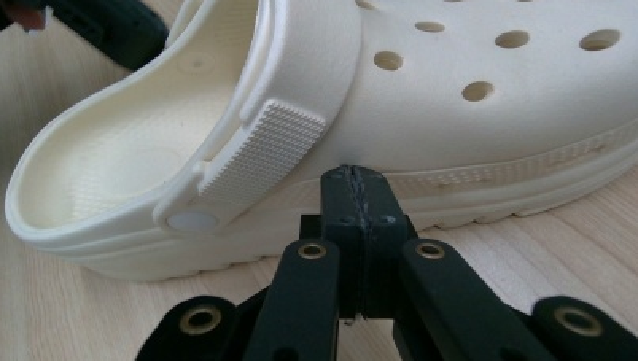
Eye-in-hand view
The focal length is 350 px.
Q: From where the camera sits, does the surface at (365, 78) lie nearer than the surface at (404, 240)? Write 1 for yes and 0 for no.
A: 0
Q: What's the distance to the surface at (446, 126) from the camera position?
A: approximately 113mm
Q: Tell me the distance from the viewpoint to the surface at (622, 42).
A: approximately 103mm
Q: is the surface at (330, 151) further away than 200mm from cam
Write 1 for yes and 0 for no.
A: 0
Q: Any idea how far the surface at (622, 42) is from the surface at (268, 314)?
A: approximately 128mm
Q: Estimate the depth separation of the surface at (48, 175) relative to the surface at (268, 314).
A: approximately 100mm
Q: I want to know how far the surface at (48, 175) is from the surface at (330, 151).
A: approximately 139mm
